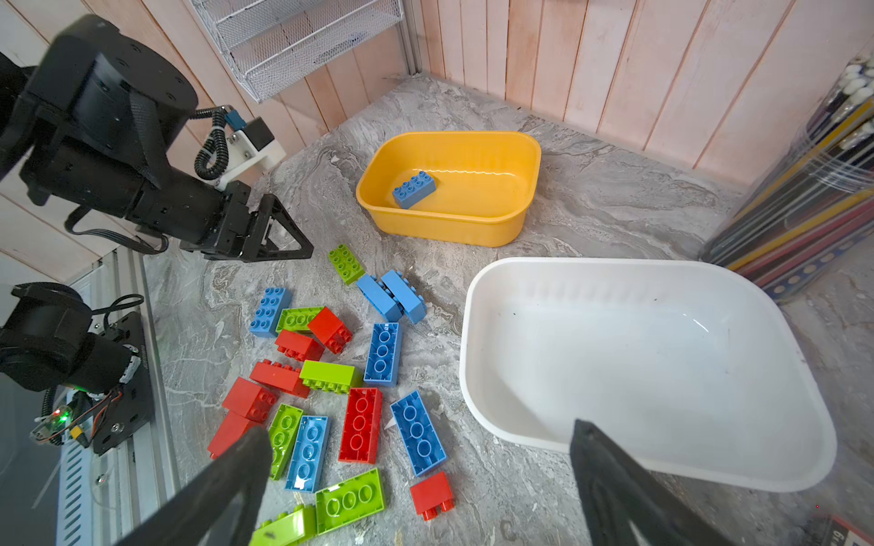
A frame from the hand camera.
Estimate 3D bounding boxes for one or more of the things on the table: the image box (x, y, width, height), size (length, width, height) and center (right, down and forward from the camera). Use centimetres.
- red toy brick: [339, 388, 44, 76]; [6.3, 3.5, 2.3]; [-7.4, 14.6, 31.1] cm
- green toy brick: [300, 360, 63, 34]; [6.4, 2.6, 3.1]; [-11.5, 11.3, 33.8] cm
- red toy brick: [249, 359, 61, 39]; [6.6, 2.4, 3.0]; [-17.7, 11.7, 34.8] cm
- red toy brick: [309, 307, 43, 47]; [4.0, 3.0, 3.2]; [-12.8, 7.0, 37.0] cm

